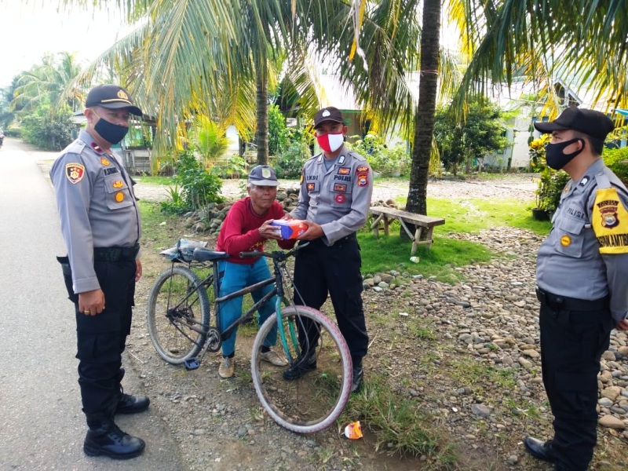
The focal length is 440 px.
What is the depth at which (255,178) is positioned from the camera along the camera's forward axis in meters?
3.00

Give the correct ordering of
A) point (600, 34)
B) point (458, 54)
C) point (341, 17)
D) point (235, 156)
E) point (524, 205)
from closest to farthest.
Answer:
point (600, 34) → point (341, 17) → point (458, 54) → point (524, 205) → point (235, 156)

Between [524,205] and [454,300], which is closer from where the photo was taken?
[454,300]

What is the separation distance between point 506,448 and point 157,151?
13.4ft

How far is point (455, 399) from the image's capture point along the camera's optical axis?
124 inches

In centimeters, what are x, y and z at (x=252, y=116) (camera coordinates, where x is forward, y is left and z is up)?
(977, 137, 264)

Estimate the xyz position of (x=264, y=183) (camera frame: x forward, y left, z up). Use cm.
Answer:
(298, 34, 35)

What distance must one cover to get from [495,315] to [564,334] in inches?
92.6

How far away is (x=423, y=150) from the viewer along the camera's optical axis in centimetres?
638

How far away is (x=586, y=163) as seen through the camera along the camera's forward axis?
2.25 m

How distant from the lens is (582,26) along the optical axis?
3939 millimetres

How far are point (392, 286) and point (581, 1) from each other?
331cm

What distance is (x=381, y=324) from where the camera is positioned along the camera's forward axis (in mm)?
4359

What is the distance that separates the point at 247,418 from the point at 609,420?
2.38 m

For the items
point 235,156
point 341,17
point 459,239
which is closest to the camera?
point 341,17

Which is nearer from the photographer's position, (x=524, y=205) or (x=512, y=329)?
(x=512, y=329)

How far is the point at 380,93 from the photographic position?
6258 millimetres

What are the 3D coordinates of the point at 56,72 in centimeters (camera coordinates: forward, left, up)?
(3766, 2204, 1396)

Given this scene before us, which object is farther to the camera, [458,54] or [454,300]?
[458,54]

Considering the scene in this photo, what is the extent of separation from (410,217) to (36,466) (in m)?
5.19

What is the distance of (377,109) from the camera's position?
258 inches

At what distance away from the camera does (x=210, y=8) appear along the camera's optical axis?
4105 millimetres

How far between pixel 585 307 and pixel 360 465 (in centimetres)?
149
